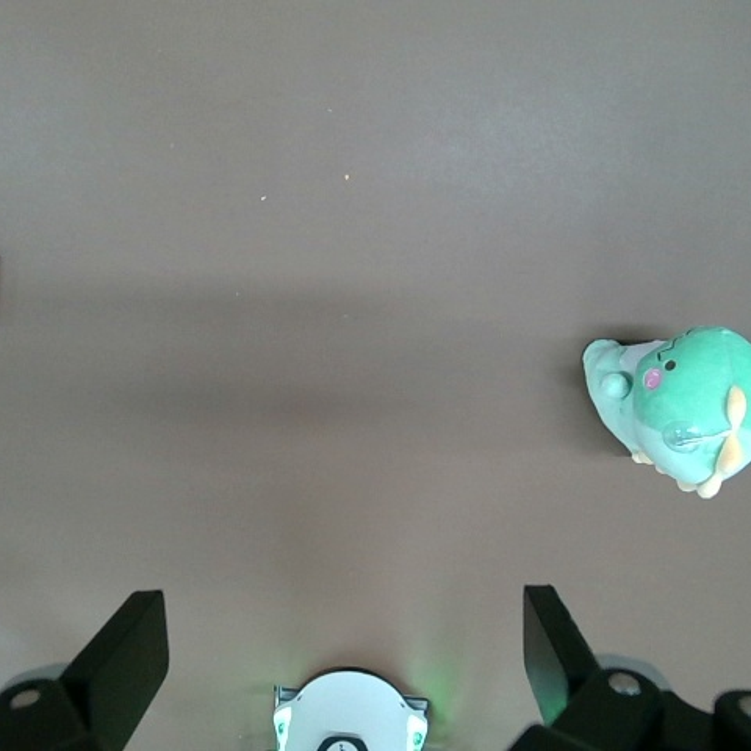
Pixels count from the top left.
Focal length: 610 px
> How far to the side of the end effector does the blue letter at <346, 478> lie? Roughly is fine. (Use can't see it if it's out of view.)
can't see it
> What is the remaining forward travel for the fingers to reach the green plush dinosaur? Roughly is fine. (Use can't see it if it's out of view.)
Around 0.28 metres.
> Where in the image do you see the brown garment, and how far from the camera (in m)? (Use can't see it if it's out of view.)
can't see it
